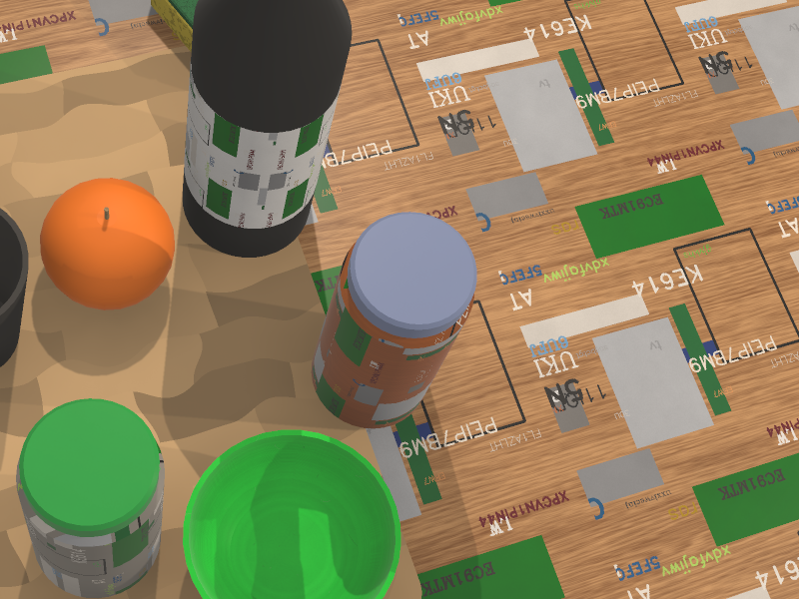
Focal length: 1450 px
What's the length of the vector from the jar near x=393, y=318 to the bowl near x=292, y=522?
[A] 12.5 inches
[B] 6.5 inches
[C] 3.4 inches
=> B
Along the viewing direction, how far away is the jar near x=393, y=318?
[A] 26.9 inches
[B] 283.2 inches
[C] 58.9 inches
[D] 129.2 inches
=> A
How much distance separates the camera from the bowl near x=292, y=522?
[A] 108.5 inches
[B] 58.1 inches
[C] 31.1 inches
=> C
How far off is the surface at x=339, y=509 from whoever took this picture?
[A] 7.8 inches
[B] 31.2 inches
[C] 15.6 inches
=> B
How much distance separates the camera from the surface at x=200, y=177?
[A] 30.9 inches
[B] 54.5 inches
=> A
Which is at a greater distance from the camera, the surface at x=422, y=321 or the surface at x=159, y=408?
[A] the surface at x=422, y=321
[B] the surface at x=159, y=408
=> B
How far away does the surface at x=513, y=180 sit from the point where this was shot?
[A] 35.5 inches
[B] 16.9 inches
[C] 8.1 inches
=> A
What is the depth value of the surface at x=64, y=291?
[A] 31.0 inches
[B] 65.3 inches
=> A
